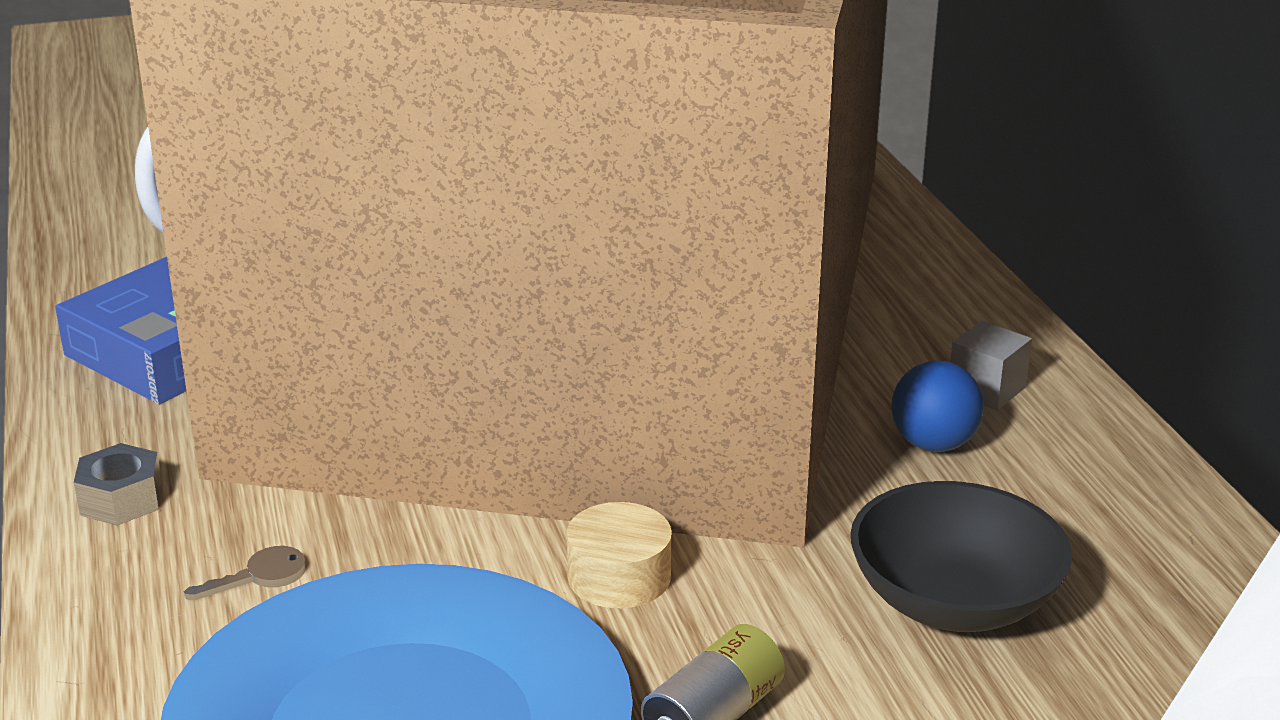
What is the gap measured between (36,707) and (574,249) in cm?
25.6

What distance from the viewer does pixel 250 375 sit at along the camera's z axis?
29.09 inches

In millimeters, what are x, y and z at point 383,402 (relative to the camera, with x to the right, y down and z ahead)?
(-105, 17, 733)

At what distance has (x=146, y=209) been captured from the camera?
2.954 ft

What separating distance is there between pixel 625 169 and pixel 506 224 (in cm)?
5.3

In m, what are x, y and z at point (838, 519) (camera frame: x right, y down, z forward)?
(0.082, 0.066, 0.747)

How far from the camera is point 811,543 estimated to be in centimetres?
73.2

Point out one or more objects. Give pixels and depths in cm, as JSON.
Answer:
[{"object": "cylinder", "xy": [619, 554], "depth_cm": 68.9}, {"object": "key", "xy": [257, 571], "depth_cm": 70.9}]

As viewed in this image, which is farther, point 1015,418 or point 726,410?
point 1015,418

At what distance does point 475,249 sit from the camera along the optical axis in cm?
68.9

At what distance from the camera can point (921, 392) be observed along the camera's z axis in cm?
77.0

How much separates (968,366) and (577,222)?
0.766ft

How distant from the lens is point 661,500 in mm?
731

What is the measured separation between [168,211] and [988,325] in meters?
0.373

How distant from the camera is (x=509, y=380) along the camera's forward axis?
0.716 meters

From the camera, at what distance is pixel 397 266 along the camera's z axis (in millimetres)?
700

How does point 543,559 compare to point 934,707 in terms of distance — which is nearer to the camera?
point 934,707

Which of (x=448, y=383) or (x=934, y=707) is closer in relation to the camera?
(x=934, y=707)
